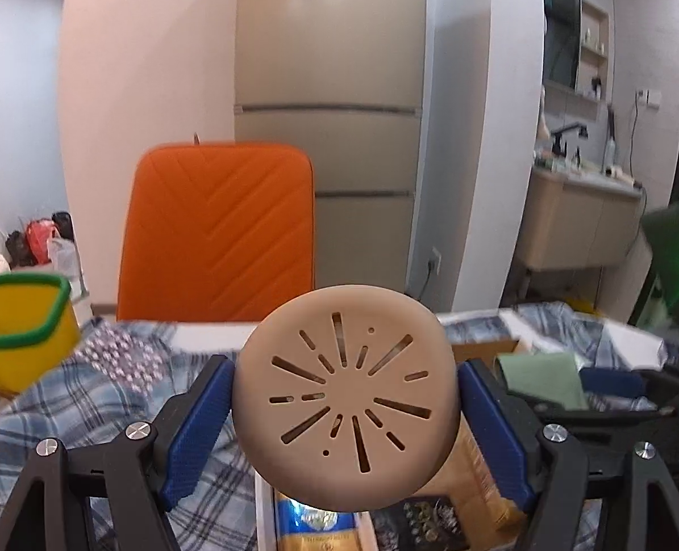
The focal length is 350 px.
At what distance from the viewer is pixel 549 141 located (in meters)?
1.452

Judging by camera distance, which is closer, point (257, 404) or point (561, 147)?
point (257, 404)

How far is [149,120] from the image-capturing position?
3.887 feet

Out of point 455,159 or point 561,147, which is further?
point 561,147

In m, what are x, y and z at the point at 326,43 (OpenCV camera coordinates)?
(-0.035, -0.598, 0.759)

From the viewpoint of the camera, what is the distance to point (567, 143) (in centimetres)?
145.4

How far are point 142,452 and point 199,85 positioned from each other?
1.451 meters

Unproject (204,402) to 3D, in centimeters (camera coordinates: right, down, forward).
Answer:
(-3.8, 3.6, 8.9)

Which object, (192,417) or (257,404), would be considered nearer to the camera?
(192,417)

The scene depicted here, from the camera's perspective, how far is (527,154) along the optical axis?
106.0 cm

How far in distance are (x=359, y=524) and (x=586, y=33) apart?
2.175m

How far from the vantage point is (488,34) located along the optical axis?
86.2cm

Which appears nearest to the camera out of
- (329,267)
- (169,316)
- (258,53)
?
(169,316)

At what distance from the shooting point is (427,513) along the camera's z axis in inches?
6.70

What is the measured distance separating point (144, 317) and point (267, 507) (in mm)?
524

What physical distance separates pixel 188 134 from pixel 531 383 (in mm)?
1446

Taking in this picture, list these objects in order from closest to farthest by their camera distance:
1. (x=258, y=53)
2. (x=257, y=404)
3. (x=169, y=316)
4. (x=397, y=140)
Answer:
1. (x=257, y=404)
2. (x=169, y=316)
3. (x=258, y=53)
4. (x=397, y=140)

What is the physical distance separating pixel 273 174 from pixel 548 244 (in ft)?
3.990

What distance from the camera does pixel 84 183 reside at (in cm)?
123.6

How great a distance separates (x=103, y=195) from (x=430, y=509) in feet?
5.431

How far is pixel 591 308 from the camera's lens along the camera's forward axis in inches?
68.14

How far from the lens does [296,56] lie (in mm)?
765

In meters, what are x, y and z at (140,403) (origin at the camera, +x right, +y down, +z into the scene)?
(-0.171, 0.111, 0.251)
